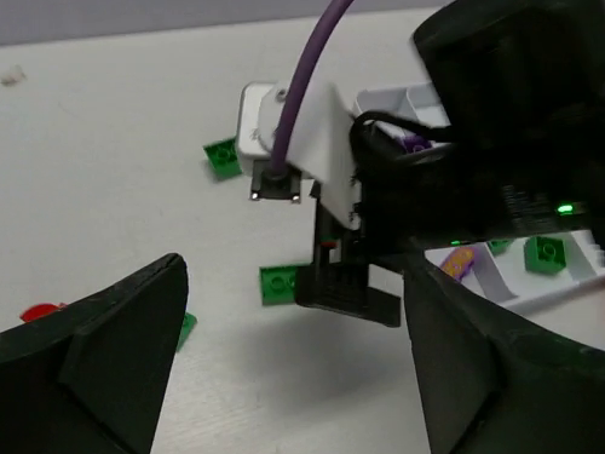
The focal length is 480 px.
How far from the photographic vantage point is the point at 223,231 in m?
0.47

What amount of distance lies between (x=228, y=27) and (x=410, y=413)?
0.50 meters

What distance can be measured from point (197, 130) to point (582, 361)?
49.5 cm

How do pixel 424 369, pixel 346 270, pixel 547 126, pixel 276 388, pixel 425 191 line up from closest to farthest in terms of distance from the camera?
pixel 424 369
pixel 547 126
pixel 425 191
pixel 346 270
pixel 276 388

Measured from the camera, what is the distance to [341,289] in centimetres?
26.5

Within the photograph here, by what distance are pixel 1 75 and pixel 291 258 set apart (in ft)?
1.26

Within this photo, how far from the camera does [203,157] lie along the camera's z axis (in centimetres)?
50.5

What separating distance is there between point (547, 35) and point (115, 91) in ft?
1.58

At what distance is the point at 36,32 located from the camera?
543 mm

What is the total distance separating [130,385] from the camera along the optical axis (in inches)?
4.24

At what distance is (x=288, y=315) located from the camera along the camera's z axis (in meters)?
0.43

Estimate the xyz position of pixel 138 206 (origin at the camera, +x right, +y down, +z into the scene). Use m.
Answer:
(-0.161, -0.021, 0.469)

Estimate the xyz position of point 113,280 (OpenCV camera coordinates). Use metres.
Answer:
(-0.170, 0.048, 0.431)

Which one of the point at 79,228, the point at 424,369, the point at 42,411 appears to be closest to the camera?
the point at 42,411

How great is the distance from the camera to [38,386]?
0.07 m

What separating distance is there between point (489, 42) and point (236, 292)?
32.1cm

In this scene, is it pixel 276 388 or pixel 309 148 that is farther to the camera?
pixel 276 388

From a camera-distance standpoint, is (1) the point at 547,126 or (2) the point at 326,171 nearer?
(1) the point at 547,126

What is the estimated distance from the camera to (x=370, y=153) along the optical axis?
0.27 metres

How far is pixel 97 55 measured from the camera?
21.89 inches

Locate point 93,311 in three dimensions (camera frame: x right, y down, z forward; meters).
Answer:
(-0.043, 0.017, 0.098)

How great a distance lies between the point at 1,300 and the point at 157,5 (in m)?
0.37

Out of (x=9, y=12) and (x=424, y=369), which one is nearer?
(x=424, y=369)
